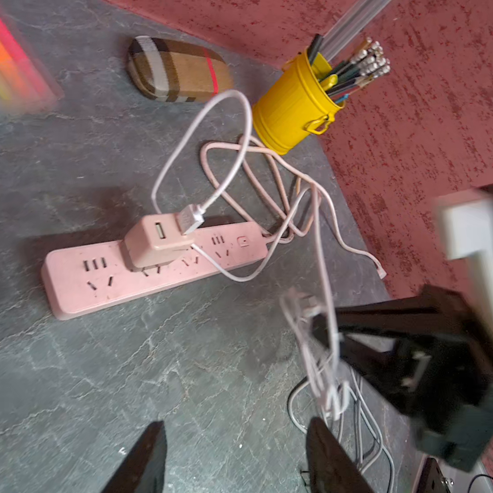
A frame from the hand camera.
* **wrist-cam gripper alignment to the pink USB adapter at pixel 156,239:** Left: 6 centimetres, then up: 1 centimetre
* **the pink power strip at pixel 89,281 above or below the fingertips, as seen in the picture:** Above
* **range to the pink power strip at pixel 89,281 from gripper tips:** 16 centimetres
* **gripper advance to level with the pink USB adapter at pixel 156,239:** 13 centimetres
